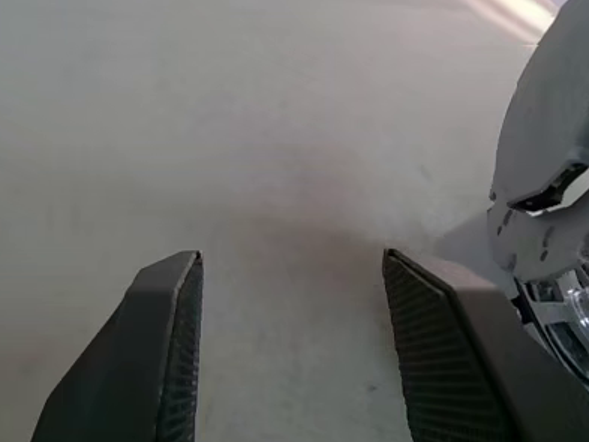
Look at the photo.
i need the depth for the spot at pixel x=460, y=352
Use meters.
0.073 m

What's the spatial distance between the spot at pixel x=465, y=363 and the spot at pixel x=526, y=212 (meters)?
0.161 m

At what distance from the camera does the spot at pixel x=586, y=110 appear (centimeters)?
17.8 cm

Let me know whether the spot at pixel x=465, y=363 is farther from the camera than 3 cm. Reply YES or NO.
YES

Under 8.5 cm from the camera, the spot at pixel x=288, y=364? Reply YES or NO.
NO

